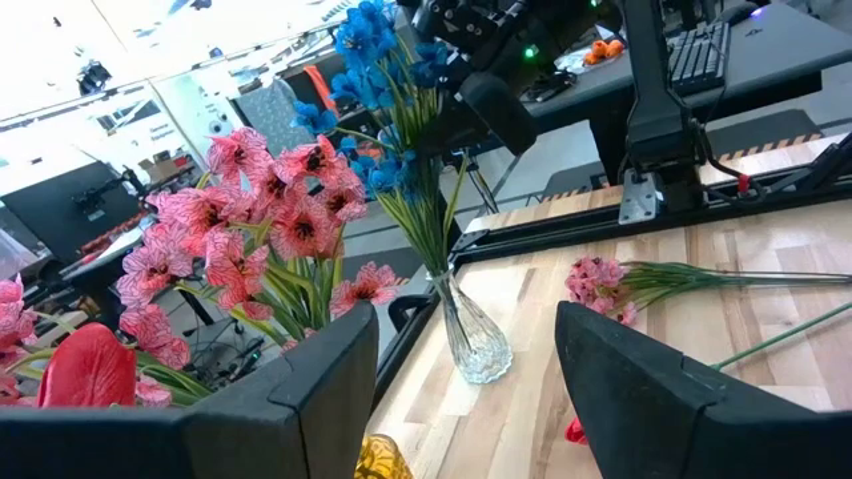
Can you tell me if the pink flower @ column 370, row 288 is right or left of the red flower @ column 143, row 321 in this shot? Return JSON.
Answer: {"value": "right"}
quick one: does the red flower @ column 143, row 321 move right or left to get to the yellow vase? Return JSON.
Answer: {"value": "right"}
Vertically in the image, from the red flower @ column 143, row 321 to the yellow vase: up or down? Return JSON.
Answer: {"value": "down"}
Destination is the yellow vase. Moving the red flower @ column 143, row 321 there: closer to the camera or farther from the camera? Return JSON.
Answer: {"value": "farther"}
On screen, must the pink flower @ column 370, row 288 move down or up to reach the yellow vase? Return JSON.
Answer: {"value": "down"}
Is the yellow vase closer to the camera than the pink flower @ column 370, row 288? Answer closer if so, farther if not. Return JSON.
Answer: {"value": "farther"}
